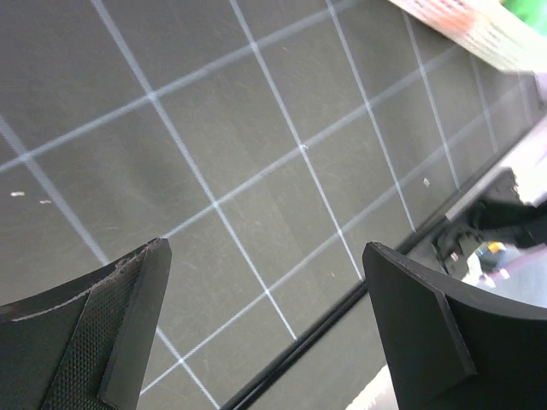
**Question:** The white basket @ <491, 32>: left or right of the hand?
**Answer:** Right.

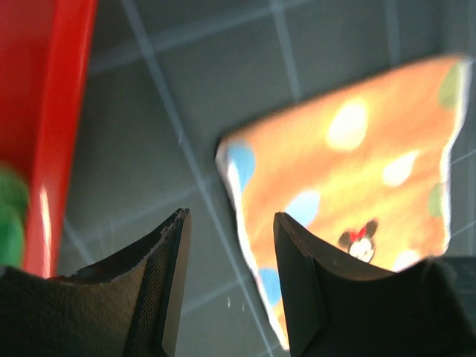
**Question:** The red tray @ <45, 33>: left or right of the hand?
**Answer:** Left.

